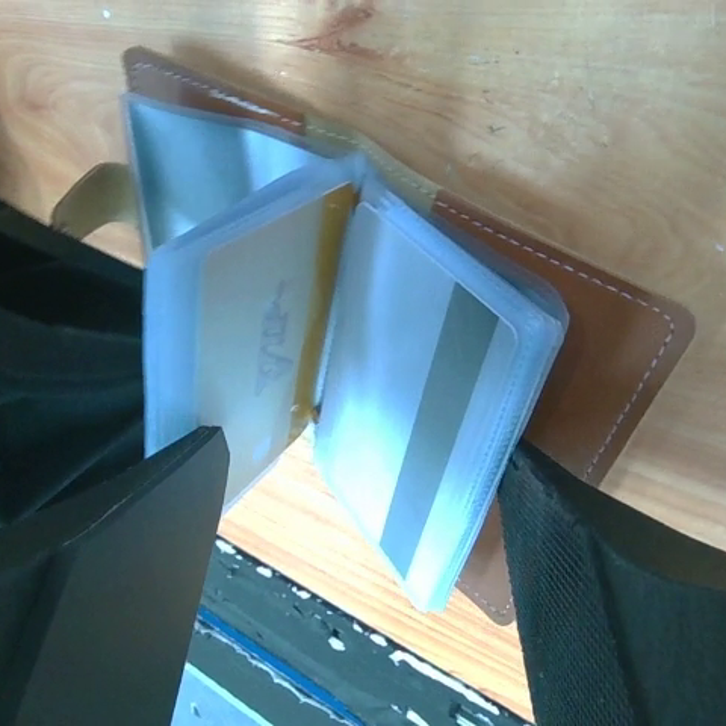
Q1. To set a sponge in the opposite half of the image from the part of the card holder at (x=628, y=336), should the robot put it in the right or left half?
A1. Left.

Q2. Suppose a robot must pull the card holder at (x=628, y=336), not push it, so it lines up with the image centre. Which side of the card holder at (x=628, y=336) should the gripper hold, left or right?
A2. Left.

